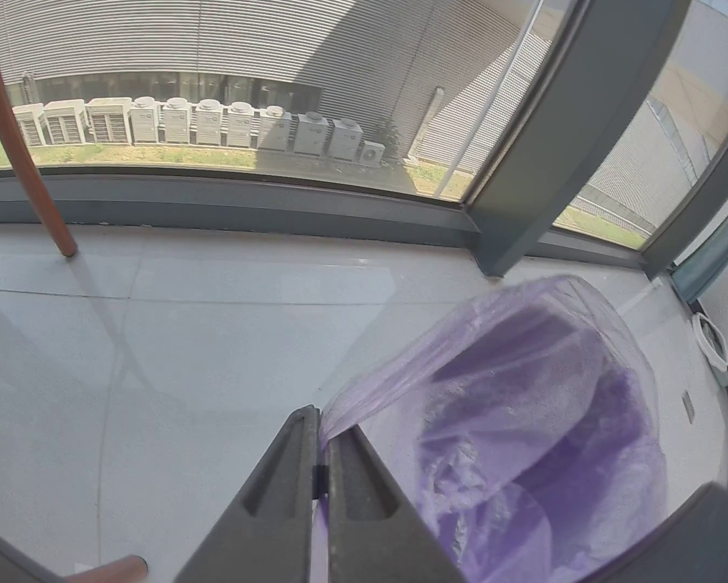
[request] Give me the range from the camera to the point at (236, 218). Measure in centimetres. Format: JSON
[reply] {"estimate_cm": 40.4}
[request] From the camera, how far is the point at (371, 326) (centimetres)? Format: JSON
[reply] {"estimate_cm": 41.7}
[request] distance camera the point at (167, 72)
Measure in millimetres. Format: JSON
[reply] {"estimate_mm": 262}
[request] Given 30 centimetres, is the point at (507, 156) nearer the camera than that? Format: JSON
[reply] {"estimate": false}
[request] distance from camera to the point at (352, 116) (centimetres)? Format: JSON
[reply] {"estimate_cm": 40.9}
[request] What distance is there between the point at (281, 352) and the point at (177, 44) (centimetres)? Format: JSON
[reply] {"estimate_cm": 44.0}
